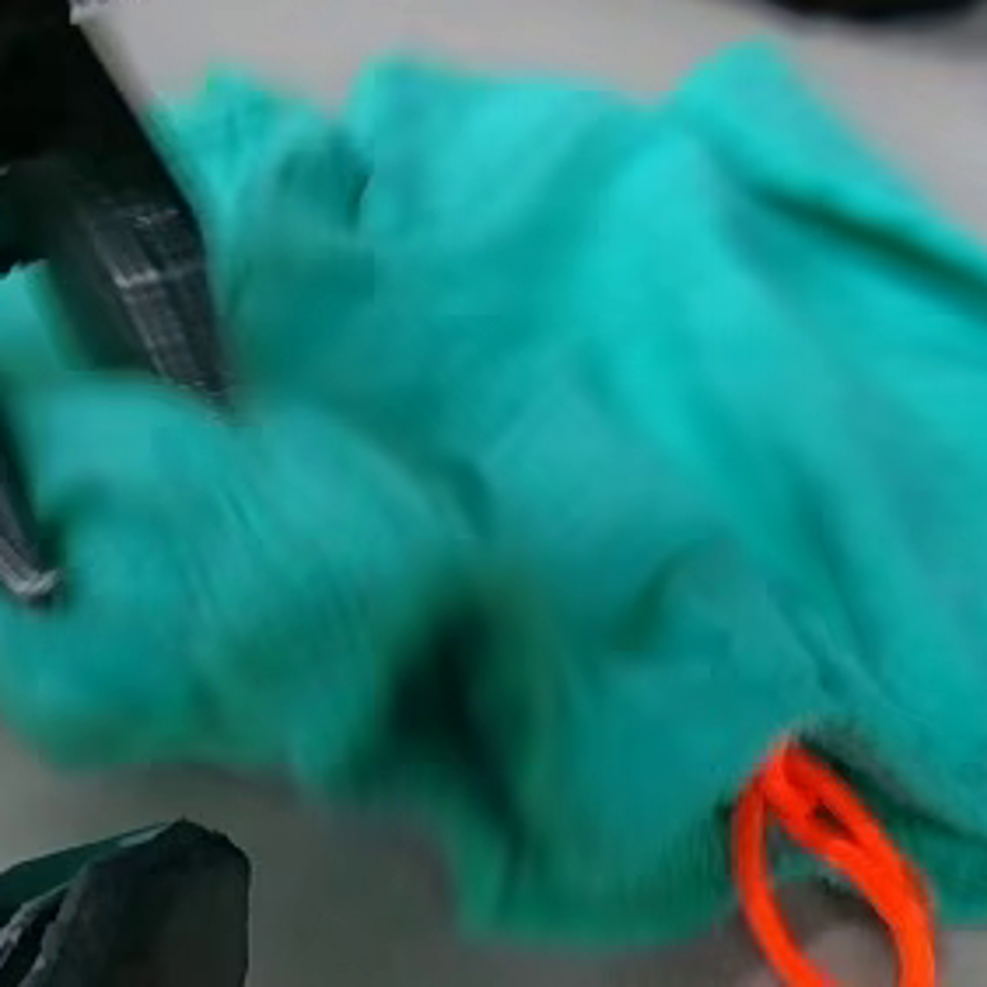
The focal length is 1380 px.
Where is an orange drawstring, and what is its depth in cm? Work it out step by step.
Location: (796, 792)
Edges: (764, 950), (895, 850)
Size in pixels = √((895 − 764)² + (950 − 850)²) = 165 px
Actual size ≈ 2.8 cm
Depth = focal length × actual size / size in pixels = 1380 × 2.8 / 165 = 23.4 cm
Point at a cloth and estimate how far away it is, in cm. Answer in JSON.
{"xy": [610, 407], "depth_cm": 30.6}
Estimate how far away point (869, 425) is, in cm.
31.8
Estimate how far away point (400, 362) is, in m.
0.31
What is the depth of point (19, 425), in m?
0.16
